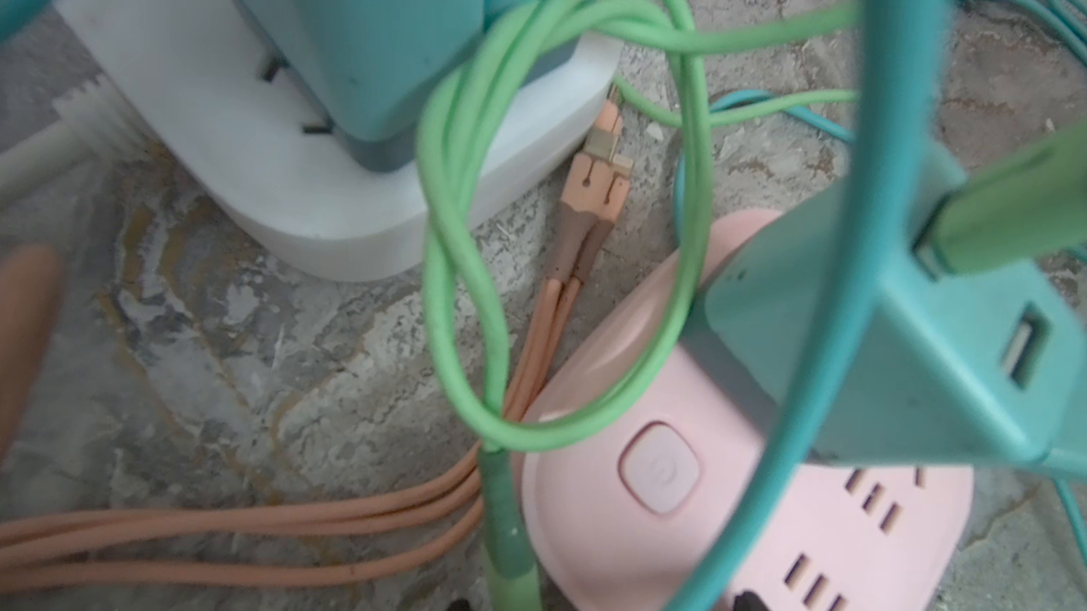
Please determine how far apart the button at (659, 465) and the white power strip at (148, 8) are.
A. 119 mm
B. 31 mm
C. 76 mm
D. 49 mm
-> A. 119 mm
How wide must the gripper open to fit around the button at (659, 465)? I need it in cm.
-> 1.6 cm
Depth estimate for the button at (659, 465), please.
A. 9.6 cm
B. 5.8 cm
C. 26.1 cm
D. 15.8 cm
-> A. 9.6 cm
